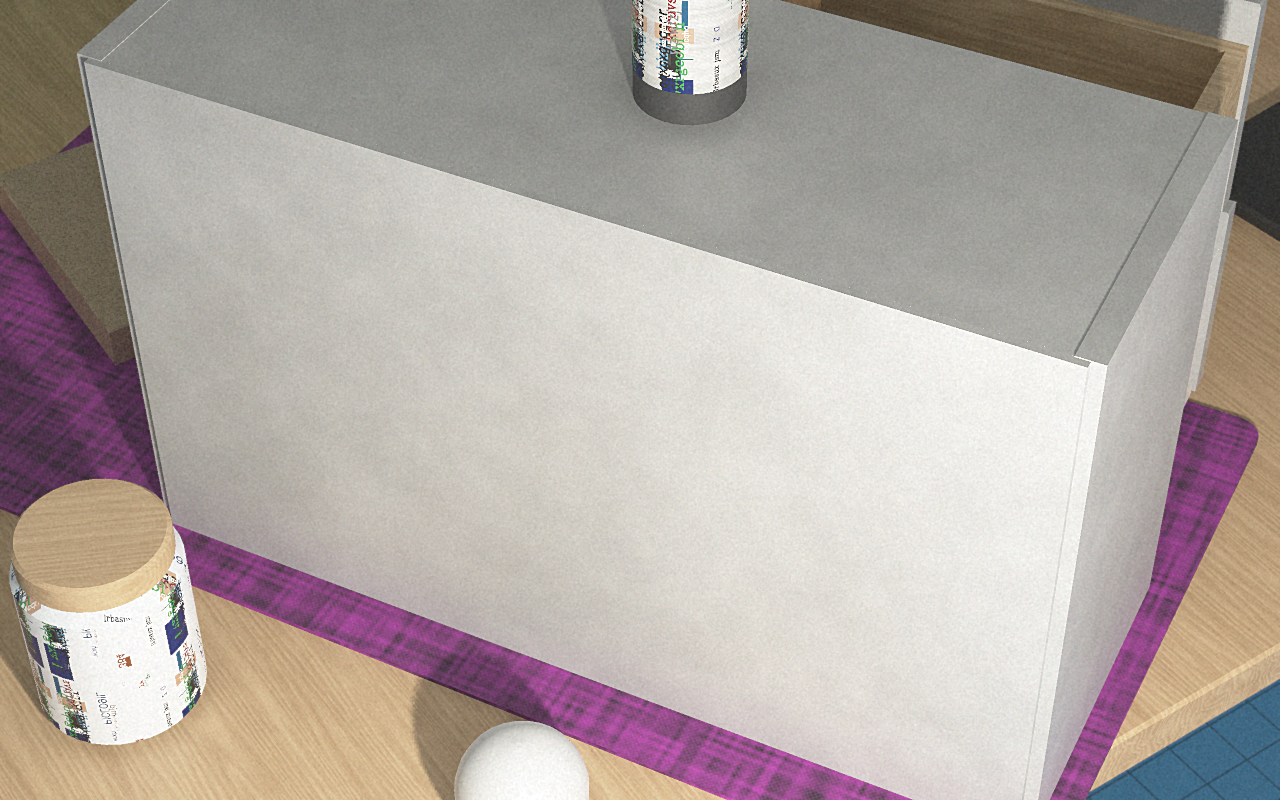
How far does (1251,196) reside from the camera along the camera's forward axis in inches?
53.94

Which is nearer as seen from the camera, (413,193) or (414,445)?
(413,193)

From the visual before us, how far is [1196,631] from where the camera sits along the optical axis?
115.0cm

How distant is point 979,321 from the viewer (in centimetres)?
89.8

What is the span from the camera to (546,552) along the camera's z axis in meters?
1.085

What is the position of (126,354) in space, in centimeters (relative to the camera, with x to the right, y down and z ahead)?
(-26.4, -2.3, 128.6)

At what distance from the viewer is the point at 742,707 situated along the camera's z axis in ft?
3.578

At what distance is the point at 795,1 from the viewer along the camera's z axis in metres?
1.096

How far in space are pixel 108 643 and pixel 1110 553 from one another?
1.376 ft

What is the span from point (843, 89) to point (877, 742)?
0.277m

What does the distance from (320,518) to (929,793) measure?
0.993ft

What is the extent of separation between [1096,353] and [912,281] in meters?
0.074

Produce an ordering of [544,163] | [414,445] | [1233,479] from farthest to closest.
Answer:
[1233,479] → [414,445] → [544,163]

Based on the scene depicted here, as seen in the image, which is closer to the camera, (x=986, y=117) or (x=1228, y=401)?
(x=986, y=117)

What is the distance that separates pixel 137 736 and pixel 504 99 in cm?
33.0

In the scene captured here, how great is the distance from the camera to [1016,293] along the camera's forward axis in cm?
90.9

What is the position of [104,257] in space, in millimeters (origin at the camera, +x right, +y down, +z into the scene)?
(-281, -75, 1314)

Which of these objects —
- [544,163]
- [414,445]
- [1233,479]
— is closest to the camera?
[544,163]

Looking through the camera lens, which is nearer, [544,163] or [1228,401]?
[544,163]

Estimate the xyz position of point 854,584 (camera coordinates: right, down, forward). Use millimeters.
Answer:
(86, 74, 1007)

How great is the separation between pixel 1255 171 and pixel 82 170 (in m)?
0.647

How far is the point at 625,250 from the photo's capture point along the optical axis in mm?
947

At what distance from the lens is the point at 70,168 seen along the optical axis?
4.498ft
